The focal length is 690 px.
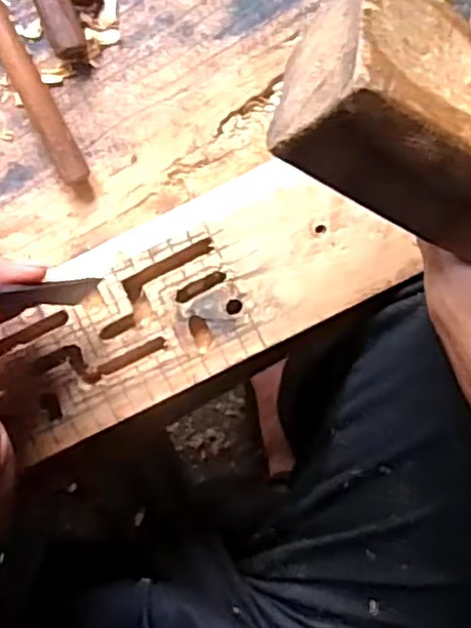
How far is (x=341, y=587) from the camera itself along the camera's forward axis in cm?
41.0

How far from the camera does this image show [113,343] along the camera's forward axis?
339 millimetres

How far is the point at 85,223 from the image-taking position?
35.7cm

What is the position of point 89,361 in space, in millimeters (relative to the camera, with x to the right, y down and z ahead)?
(-73, 22, 339)

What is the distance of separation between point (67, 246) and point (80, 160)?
0.154 ft

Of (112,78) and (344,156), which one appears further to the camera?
(112,78)

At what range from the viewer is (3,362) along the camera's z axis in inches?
13.15

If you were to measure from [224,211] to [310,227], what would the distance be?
0.04 m

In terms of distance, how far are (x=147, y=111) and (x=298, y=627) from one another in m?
0.31

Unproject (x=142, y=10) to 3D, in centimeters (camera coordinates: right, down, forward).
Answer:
(-5.0, -16.2, 34.5)

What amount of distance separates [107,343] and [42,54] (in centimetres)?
15.7

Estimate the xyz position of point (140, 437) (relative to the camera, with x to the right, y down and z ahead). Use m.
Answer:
(-0.072, 0.086, 0.512)

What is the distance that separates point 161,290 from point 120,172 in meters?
0.07

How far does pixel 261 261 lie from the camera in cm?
33.9

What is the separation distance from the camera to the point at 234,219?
0.34 metres

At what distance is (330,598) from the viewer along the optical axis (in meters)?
0.42

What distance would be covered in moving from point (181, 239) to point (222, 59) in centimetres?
10.2

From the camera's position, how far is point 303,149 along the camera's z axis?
0.691 feet

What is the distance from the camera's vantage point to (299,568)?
436mm

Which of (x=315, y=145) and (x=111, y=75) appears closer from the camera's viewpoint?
(x=315, y=145)
